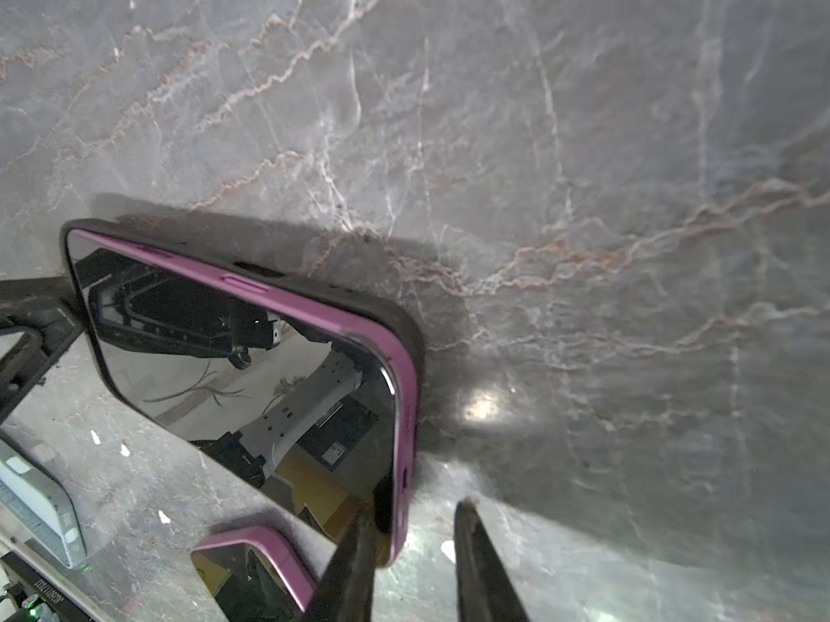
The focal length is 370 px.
### Sideways, where's the purple-edged phone near (271,366) compared to the fingertips? Answer in a sentence.
Centering the tool tip on the purple-edged phone near (271,366) calls for a sideways translation of 4.0 cm left.

### What distance is the purple-edged phone near (271,366) from the camera at? Answer in a sentence.
Looking through the camera, the purple-edged phone near (271,366) is about 11.0 cm away.

